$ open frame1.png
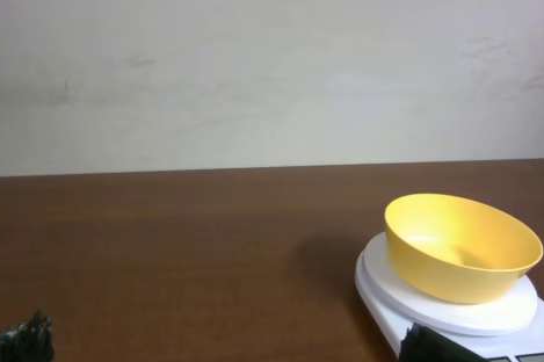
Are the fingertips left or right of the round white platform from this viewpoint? Left
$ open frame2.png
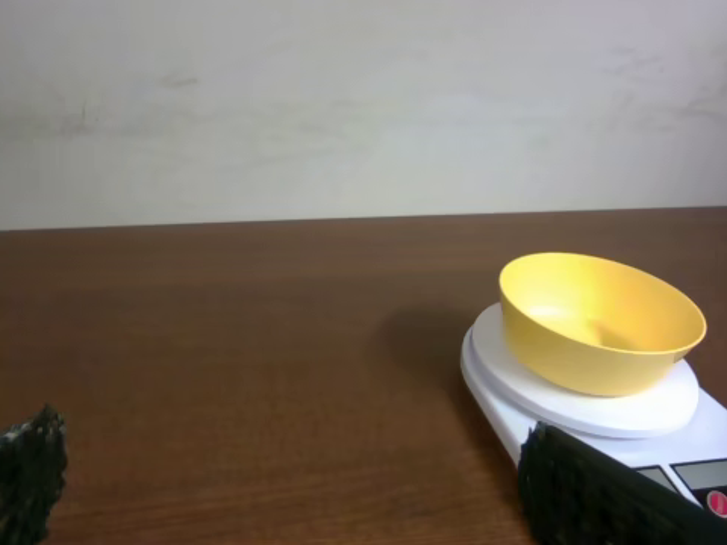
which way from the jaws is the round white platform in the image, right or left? Right
